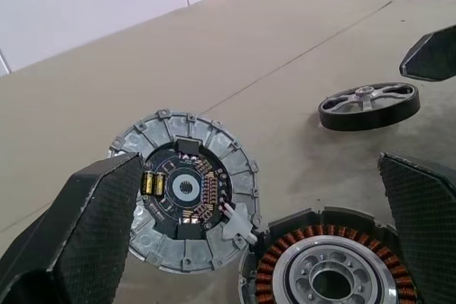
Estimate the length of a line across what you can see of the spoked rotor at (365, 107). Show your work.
Actual span ≈ 6.5 cm
Edge pixels: (318, 114), (419, 100)
Span in the image = √((419 − 318)² + (114 − 100)²) = 102 px
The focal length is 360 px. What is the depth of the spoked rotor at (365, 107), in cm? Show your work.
Distance from the camera = focal length × actual span / span in the image = 360 × 6.5 / 102 = 22.9 cm
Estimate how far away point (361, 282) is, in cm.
12.0
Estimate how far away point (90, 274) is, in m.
0.065
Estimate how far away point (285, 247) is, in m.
0.138
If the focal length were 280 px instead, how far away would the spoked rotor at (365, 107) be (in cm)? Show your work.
Distance from the camera = focal length × actual span / span in the image = 280 × 6.5 / 102 = 17.8 cm
